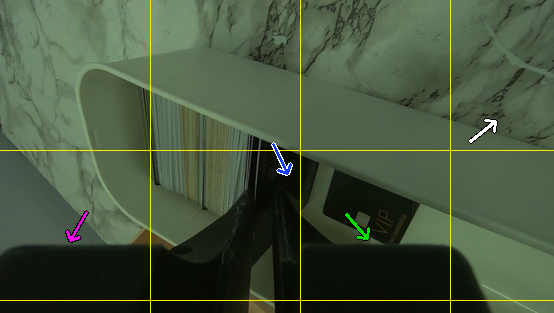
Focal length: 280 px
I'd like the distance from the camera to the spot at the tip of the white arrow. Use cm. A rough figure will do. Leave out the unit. 13
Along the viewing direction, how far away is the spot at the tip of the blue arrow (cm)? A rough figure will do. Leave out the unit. 15
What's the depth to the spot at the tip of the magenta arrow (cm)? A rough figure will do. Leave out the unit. 49
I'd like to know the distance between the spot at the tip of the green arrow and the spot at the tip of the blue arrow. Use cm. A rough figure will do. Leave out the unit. 8
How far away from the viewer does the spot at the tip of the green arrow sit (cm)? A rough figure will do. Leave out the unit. 19
